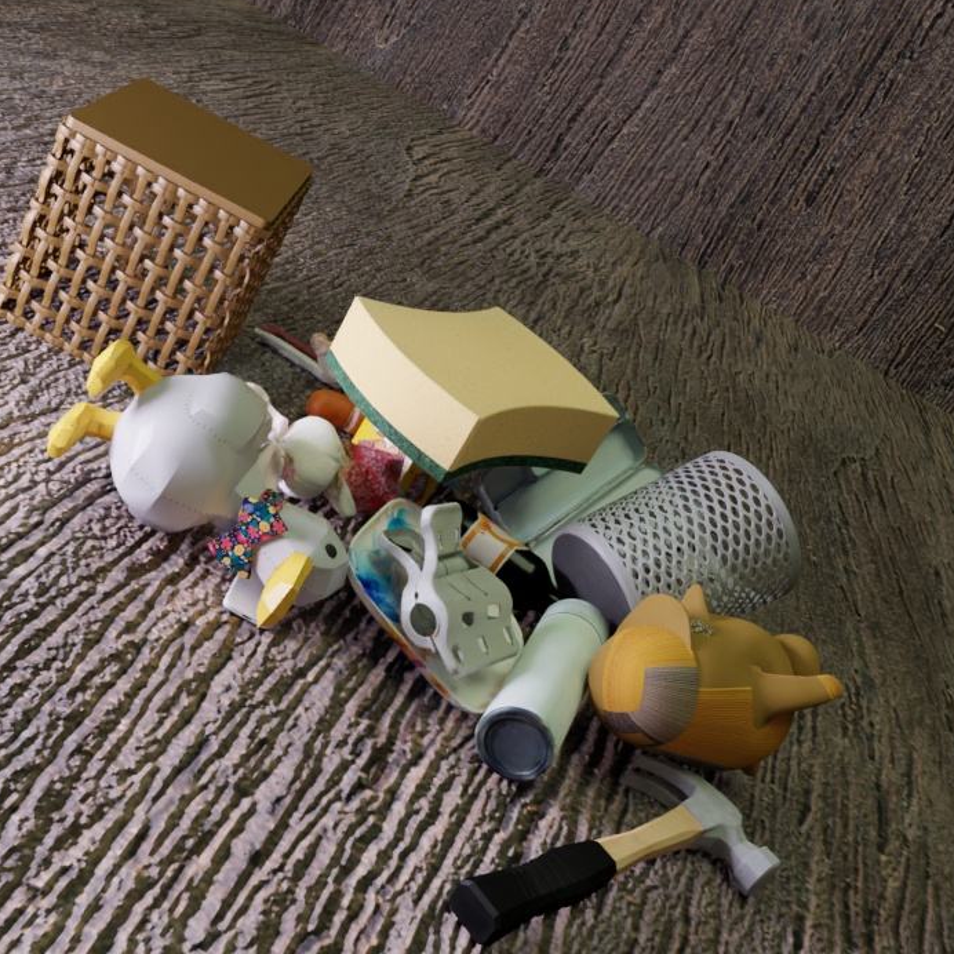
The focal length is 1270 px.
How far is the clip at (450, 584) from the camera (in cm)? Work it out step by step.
Edge pixels: (421, 509), (487, 668)
True size across the line of sight ≈ 14.5 cm
Size in pixels = sqrt((487 - 421)^2 + (668 - 509)^2) = 172 px
Distance from the camera = focal length * true size / size in pixels = 1270 * 14.5 / 172 = 107.1 cm
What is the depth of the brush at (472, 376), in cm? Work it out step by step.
Edge pixels: (357, 296), (559, 469)
True size across the line of sight ≈ 26.3 cm
Size in pixels = sqrt((559 - 357)^2 + (469 - 296)^2) = 266 px
Distance from the camera = focal length * true size / size in pixels = 1270 * 26.3 / 266 = 125.6 cm
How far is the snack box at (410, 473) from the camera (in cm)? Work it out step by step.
Edge pixels: (353, 430), (430, 499)
True size across the line of sight ≈ 10.6 cm
Size in pixels = sqrt((430 - 353)^2 + (499 - 430)^2) = 103 px
Distance from the camera = focal length * true size / size in pixels = 1270 * 10.6 / 103 = 130.7 cm
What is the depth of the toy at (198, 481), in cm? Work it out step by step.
Edge pixels: (93, 358), (346, 574)
True size across the line of sight ≈ 27.7 cm
Size in pixels = sqrt((346 - 93)^2 + (574 - 358)^2) = 333 px
Distance from the camera = focal length * true size / size in pixels = 1270 * 27.7 / 333 = 105.6 cm
